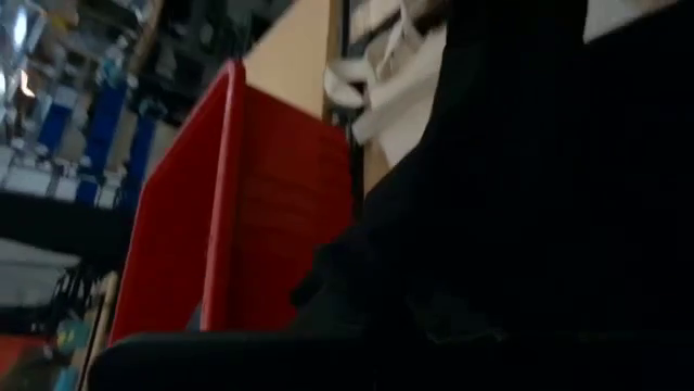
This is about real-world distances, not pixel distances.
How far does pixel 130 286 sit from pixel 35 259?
4.228 meters

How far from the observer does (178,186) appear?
69.0cm

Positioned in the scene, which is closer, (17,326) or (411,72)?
(411,72)

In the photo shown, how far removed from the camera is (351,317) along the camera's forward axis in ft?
0.201

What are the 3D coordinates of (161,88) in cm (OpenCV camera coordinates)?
(-180.3, -105.0, 333.2)

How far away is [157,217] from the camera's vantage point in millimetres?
684

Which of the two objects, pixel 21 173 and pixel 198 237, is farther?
pixel 21 173

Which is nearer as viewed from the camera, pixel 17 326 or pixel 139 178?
pixel 17 326

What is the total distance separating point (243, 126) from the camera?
1.364 feet

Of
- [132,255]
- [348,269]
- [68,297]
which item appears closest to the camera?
[348,269]

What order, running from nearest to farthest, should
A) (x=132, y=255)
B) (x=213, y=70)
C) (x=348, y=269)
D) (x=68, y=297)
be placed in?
(x=348, y=269) → (x=132, y=255) → (x=68, y=297) → (x=213, y=70)

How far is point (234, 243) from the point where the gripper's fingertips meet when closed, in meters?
0.275

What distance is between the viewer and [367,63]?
0.588 m

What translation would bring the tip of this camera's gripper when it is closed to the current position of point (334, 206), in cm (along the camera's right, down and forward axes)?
(-3.1, -0.7, 37.6)

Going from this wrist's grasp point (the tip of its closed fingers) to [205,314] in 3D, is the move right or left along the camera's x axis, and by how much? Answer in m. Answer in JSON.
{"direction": "left", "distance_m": 0.138}

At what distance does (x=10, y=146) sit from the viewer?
4438 millimetres

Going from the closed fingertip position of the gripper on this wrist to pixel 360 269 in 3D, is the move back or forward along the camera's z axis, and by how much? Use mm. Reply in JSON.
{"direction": "back", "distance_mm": 26}

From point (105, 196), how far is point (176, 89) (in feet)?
7.985

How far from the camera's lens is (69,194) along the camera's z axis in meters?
4.585

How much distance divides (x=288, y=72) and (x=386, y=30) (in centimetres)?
29.8

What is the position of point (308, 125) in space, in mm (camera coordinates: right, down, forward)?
(-59, -104, 503)

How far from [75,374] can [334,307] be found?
283.9 centimetres

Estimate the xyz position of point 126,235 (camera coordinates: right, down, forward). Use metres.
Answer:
(-2.623, 0.431, 4.091)

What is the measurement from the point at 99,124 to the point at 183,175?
5.009m

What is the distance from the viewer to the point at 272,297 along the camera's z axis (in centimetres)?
36.3

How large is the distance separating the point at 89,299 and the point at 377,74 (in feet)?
9.086

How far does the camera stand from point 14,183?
4.342 meters
